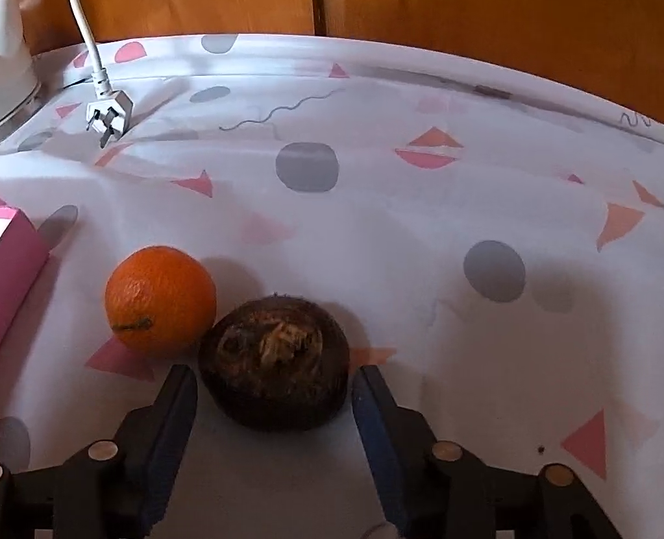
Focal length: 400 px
Determine whether pixel (41, 58) is positioned farther from the camera than pixel (439, 260). yes
Estimate the distance that separates pixel (439, 260) and pixel (196, 299). The 3D distance between pixel (439, 260) and pixel (196, 299) comes to 0.102 meters.
Determine whether pixel (306, 417) or pixel (345, 259) is closer to the camera. Of pixel (306, 417) and pixel (345, 259), nearest the camera position is pixel (306, 417).
I'd like the distance from the camera to pixel (178, 379). In this image, the depth of pixel (178, 379) is roughly 0.102 meters.
How far does the camera sit from pixel (196, 299)? The distance from the camera to pixel (196, 299) is 0.118 meters.
In the actual world, pixel (306, 417) is how far from pixel (41, 58)? Pixel (41, 58) lies at a distance from pixel (306, 417) of about 0.450 meters.
How far away does pixel (496, 8) sit from the point where this was shot? The range from the camera to pixel (496, 8) is 0.235 meters.
